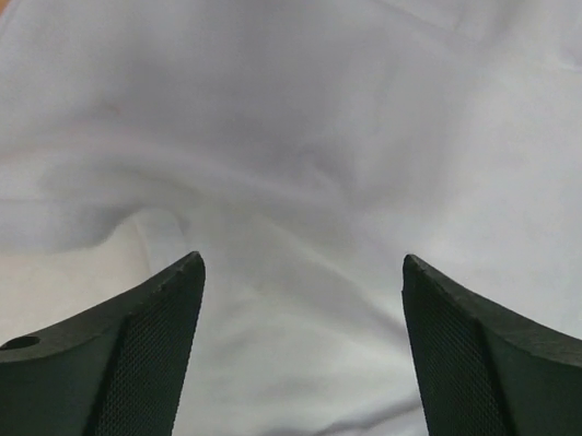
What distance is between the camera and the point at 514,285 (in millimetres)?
221

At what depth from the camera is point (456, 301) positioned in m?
0.102

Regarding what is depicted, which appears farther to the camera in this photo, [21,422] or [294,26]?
[294,26]

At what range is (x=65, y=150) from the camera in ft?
0.473

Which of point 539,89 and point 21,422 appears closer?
point 21,422

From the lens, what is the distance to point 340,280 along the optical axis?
193 mm

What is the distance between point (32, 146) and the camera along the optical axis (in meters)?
0.141

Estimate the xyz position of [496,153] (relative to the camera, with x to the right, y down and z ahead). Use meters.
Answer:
(0.090, -0.028, 0.184)

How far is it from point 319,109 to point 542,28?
0.096 meters

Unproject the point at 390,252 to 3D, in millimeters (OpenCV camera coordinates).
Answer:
(45, 16, 193)

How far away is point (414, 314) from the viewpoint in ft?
0.437

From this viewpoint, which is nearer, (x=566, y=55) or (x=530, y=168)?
(x=566, y=55)

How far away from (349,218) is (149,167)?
0.269 ft

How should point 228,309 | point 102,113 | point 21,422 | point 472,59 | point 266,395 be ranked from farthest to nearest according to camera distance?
1. point 266,395
2. point 228,309
3. point 472,59
4. point 102,113
5. point 21,422

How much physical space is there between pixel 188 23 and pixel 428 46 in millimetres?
87

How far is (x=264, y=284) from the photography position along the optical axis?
7.25 inches

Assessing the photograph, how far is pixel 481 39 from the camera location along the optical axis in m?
0.160

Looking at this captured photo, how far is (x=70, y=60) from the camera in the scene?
0.133 metres

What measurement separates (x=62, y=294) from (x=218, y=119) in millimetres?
90

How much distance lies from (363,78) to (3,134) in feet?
0.404

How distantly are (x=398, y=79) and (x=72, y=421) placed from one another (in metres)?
0.146

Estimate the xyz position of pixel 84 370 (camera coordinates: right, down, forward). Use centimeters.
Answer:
(-3.4, 2.5, 7.1)

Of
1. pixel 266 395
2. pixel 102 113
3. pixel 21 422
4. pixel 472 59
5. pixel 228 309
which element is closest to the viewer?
pixel 21 422
